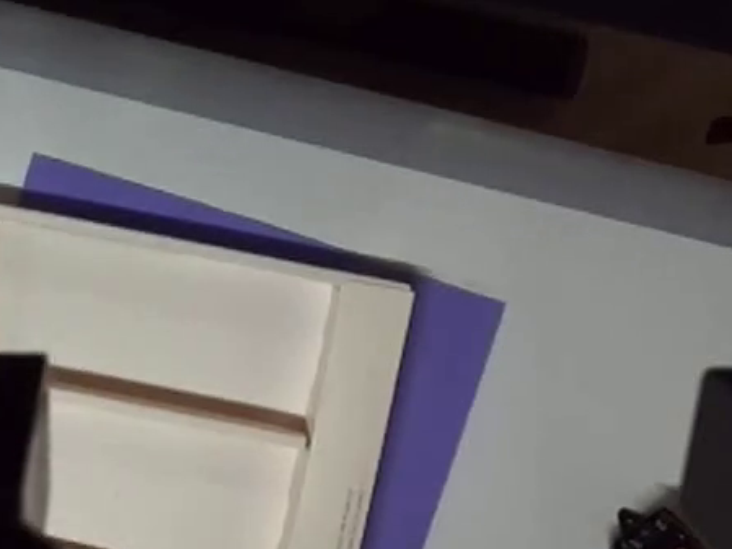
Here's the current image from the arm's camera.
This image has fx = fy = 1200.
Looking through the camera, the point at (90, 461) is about 24 inches away.
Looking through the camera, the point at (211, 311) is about 24 inches away.
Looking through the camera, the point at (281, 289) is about 25 inches away.
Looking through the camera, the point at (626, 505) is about 26 inches away.
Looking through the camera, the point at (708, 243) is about 26 inches away.
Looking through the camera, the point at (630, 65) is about 53 inches away.
